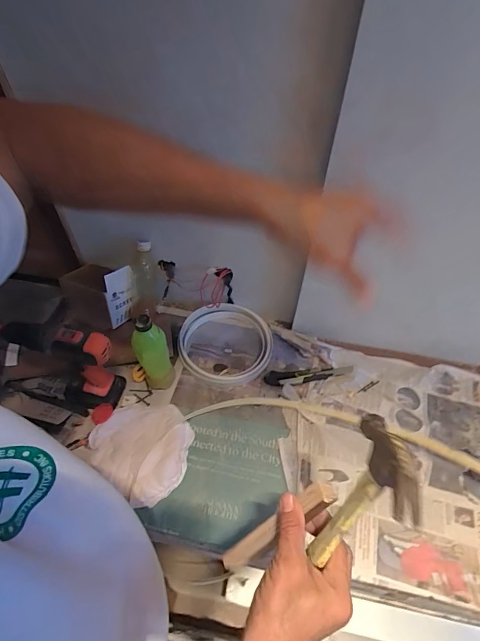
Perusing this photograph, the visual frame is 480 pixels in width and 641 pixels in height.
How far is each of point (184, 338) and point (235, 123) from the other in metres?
0.462

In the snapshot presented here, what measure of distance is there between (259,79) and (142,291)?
0.514m

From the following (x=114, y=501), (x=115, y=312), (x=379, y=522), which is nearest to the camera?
(x=114, y=501)

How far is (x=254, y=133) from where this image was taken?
69.8cm

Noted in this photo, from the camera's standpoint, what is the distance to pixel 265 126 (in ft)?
2.218

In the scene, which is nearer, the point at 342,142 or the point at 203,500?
the point at 342,142

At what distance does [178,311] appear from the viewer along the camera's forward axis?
3.076 feet

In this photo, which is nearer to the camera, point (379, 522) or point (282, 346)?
point (379, 522)

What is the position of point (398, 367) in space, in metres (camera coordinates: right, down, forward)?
(0.366, 0.108, 0.819)

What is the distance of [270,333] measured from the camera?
847 millimetres

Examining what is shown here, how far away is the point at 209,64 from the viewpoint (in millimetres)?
486

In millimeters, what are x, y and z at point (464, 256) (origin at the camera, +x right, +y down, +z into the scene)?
(409, -117, 647)

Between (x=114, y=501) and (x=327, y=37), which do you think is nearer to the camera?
(x=114, y=501)

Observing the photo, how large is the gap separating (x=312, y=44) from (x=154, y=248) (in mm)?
494

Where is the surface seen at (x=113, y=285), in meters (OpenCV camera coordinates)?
(-0.279, -0.076, 0.783)

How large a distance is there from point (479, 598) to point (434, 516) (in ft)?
0.394

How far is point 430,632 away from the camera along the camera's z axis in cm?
99.8

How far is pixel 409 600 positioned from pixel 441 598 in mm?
71

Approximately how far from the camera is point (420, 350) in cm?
84.2

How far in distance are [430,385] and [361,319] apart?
20.8 centimetres

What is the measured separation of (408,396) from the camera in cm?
77.9

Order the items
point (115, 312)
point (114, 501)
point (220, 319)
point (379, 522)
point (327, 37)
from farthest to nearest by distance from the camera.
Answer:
point (220, 319) > point (115, 312) > point (379, 522) > point (327, 37) > point (114, 501)

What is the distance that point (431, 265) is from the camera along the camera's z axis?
0.680 metres
